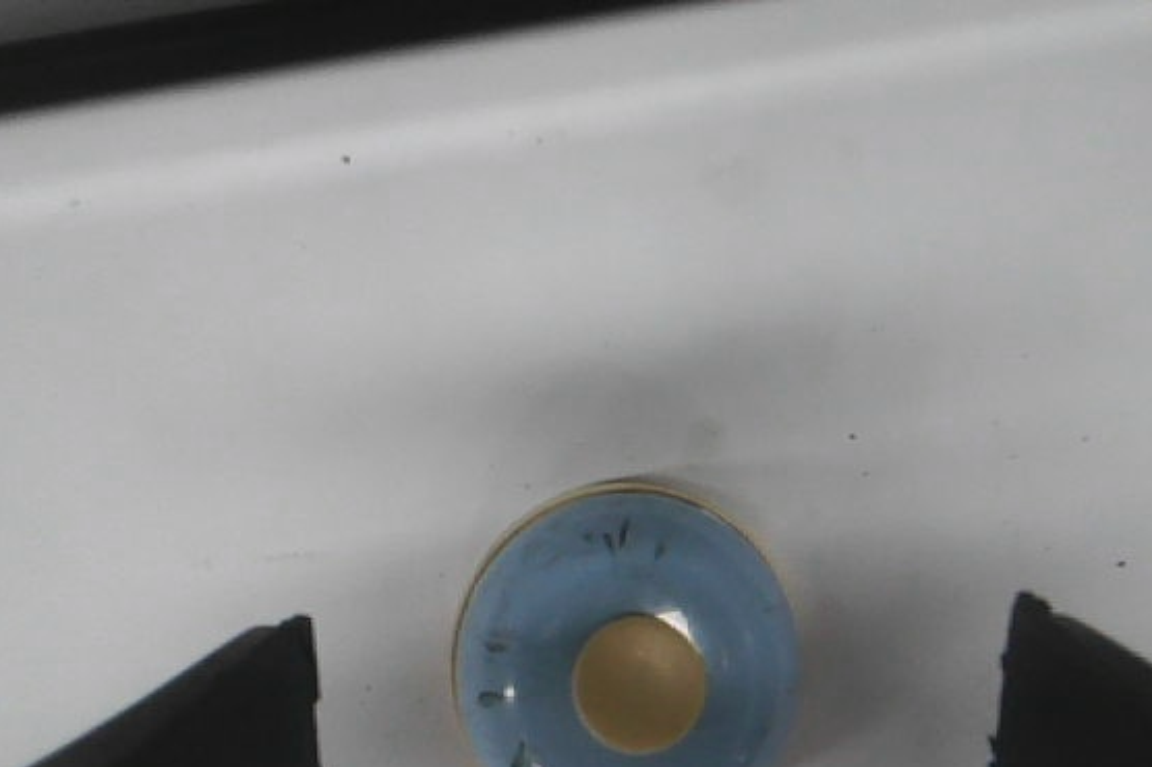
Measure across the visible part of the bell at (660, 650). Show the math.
True span ~ 5.6 cm
Edges: (467, 731), (786, 598)
Apparent span = sqrt((786 - 467)**2 + (731 - 598)**2) = 346 px
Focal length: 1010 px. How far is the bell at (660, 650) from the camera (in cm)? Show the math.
Depth = focal length * true span / apparent span = 1010 * 5.6 / 346 = 16.3 cm
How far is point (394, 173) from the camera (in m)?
0.201
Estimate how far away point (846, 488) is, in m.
0.202
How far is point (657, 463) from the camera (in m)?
0.200
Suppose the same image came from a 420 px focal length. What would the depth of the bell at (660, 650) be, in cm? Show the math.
Depth = focal length * true span / apparent span = 420 * 5.6 / 346 = 6.8 cm
